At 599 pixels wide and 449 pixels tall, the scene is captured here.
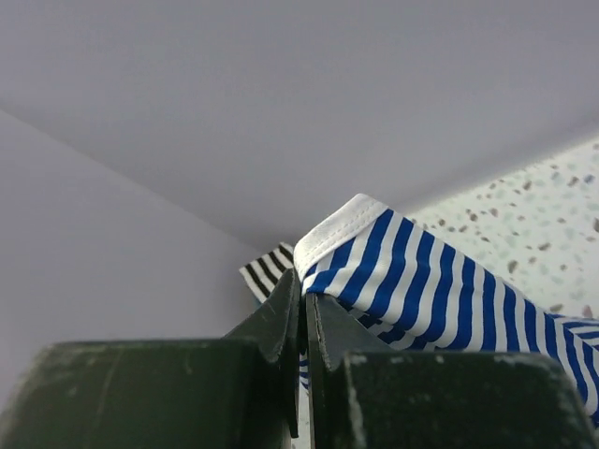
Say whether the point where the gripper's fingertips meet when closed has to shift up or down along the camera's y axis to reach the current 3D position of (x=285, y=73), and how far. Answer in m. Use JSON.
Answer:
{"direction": "up", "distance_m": 0.293}

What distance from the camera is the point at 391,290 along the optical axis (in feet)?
0.403

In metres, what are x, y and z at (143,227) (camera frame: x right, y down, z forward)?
(-0.435, -0.007, 0.978)

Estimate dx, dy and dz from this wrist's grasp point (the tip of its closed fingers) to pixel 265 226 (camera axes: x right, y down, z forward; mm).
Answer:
(-120, -28, 931)

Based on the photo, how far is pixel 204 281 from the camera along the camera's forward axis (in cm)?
105.2

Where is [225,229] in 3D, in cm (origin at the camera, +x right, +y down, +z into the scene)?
(-25.1, -0.2, 113.2)

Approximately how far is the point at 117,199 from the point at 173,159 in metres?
0.204

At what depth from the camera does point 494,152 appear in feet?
2.371

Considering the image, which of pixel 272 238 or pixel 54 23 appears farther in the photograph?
pixel 272 238

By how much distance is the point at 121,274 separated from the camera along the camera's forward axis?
2.955 feet

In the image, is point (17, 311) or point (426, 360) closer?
point (426, 360)

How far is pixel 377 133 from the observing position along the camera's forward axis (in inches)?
28.70

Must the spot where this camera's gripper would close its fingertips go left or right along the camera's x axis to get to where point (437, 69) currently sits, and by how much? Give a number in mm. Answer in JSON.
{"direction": "right", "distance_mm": 216}

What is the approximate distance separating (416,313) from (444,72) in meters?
0.588

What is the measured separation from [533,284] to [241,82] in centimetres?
61.3

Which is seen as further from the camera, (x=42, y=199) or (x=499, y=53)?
(x=42, y=199)

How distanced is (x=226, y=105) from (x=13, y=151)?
517 millimetres

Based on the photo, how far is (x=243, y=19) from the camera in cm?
57.2

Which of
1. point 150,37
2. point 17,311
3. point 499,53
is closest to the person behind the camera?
point 499,53

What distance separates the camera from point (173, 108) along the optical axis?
2.465 feet

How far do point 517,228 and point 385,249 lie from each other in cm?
63.6

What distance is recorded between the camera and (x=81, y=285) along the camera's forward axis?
83.4cm

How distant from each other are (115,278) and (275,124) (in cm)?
54.0

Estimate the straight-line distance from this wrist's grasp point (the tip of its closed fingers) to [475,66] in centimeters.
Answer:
58.6

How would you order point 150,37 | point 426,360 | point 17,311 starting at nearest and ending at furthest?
point 426,360 → point 150,37 → point 17,311

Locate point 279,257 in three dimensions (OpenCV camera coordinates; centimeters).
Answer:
(-8.1, 8.0, 107.9)

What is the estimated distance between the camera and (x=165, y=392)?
3.1 cm
